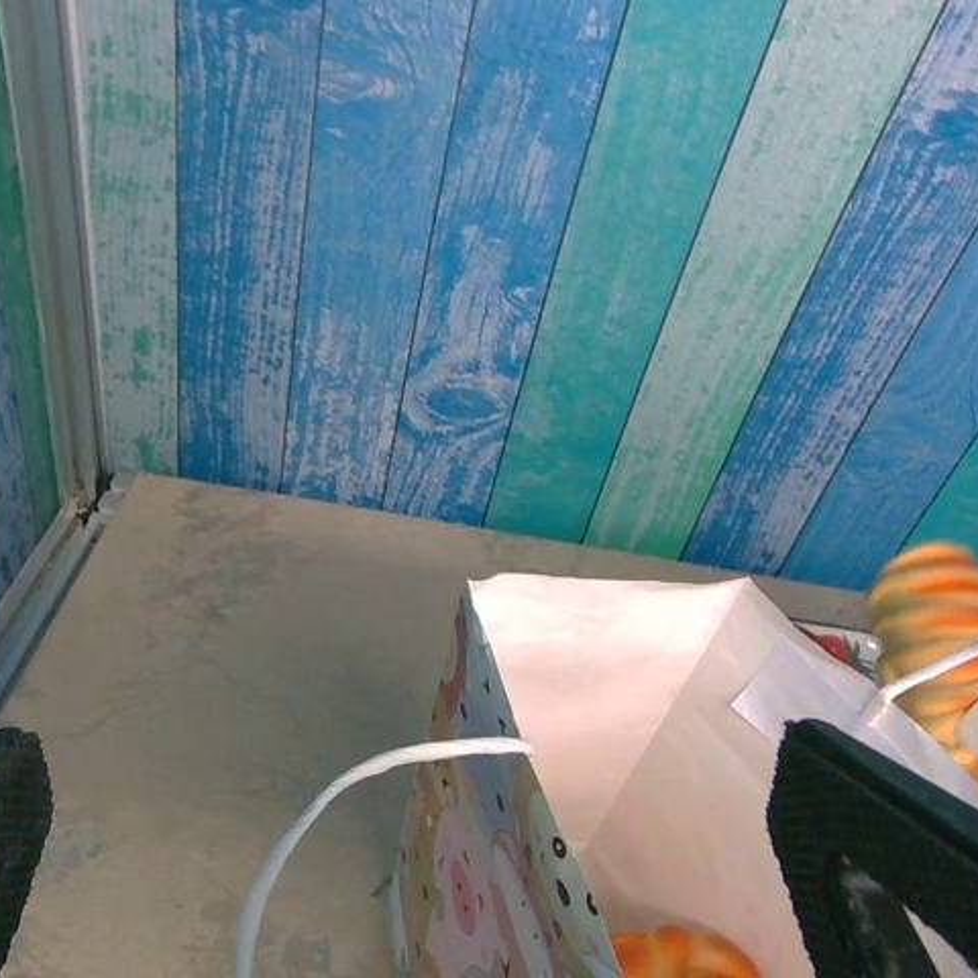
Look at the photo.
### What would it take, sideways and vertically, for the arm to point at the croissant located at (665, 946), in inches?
right: 4.4 in / down: 10.1 in

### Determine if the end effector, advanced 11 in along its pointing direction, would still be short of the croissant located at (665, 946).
no

